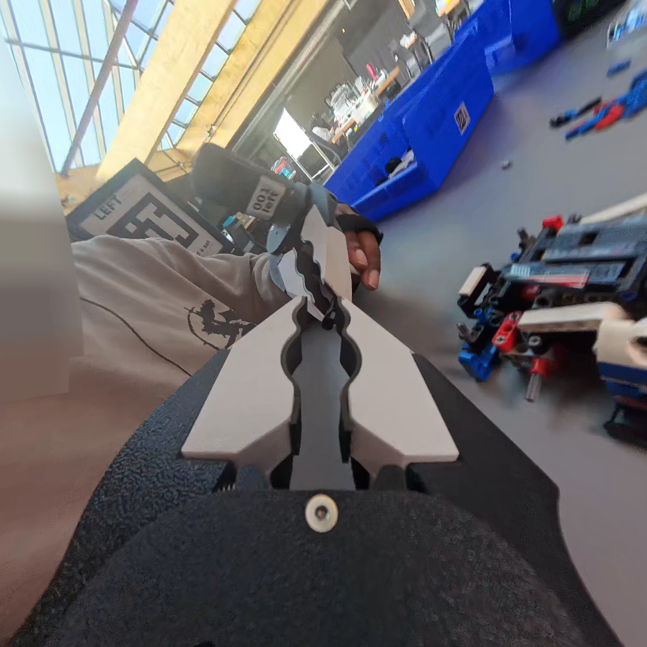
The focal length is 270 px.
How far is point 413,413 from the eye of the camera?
7.3 centimetres

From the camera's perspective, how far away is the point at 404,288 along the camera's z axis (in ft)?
0.964

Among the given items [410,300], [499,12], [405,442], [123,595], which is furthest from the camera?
[499,12]

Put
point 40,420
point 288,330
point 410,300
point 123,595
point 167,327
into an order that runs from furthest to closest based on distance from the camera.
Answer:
1. point 167,327
2. point 410,300
3. point 40,420
4. point 288,330
5. point 123,595

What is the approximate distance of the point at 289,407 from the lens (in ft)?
0.243

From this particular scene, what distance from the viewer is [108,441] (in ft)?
0.673

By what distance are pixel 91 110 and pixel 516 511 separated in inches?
252.31

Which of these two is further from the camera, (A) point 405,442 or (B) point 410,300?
(B) point 410,300

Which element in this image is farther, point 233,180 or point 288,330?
point 233,180

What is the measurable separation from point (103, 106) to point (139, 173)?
5838 millimetres

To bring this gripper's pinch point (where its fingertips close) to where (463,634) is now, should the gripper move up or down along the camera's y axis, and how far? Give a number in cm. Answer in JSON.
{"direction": "down", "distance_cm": 5.7}

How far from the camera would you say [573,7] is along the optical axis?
1.182 ft

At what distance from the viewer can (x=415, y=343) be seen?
0.760 ft

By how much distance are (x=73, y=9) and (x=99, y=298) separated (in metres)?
6.570

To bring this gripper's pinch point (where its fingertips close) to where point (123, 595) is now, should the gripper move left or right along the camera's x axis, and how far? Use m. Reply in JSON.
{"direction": "left", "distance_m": 0.030}

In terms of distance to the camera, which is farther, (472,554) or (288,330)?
(288,330)

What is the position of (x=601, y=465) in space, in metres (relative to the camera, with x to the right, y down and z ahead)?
(0.115, 0.059, 0.112)

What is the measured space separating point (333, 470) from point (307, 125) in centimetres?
602.9

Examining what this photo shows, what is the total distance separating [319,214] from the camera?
0.702 ft

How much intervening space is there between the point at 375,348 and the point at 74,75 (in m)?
6.809

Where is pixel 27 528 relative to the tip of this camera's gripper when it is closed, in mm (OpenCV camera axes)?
(-177, 137, 10)

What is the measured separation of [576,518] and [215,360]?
0.153m

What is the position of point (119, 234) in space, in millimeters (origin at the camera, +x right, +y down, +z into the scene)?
(-493, -215, 657)

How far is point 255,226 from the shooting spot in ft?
15.092

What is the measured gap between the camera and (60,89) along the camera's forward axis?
13.726 feet

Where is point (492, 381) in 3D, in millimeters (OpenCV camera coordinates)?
(103, 35, 165)

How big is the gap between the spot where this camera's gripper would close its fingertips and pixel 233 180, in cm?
15.7
